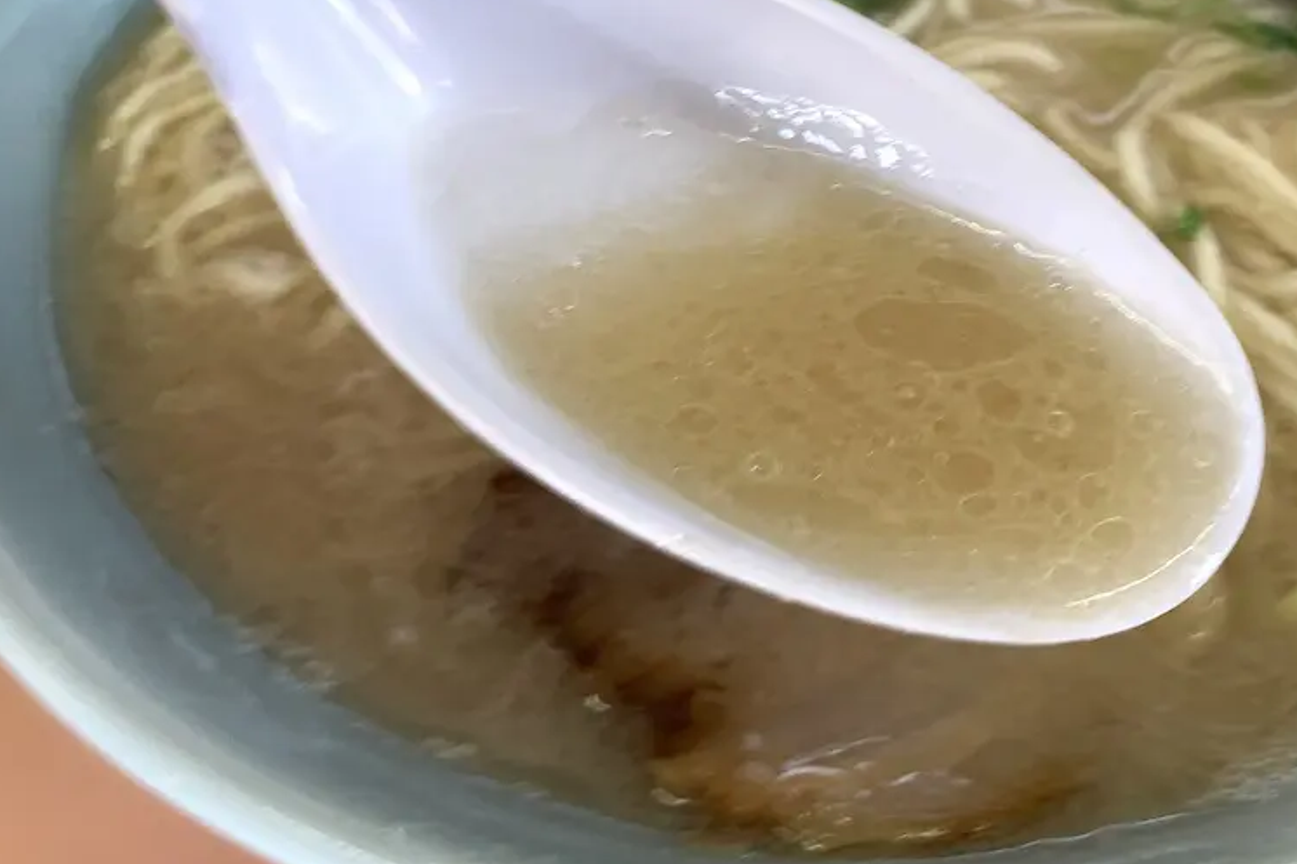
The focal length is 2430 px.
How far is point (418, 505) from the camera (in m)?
0.251
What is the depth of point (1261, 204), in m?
0.281
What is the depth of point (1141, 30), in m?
0.301
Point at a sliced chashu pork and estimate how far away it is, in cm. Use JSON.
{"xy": [800, 691], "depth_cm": 23.6}
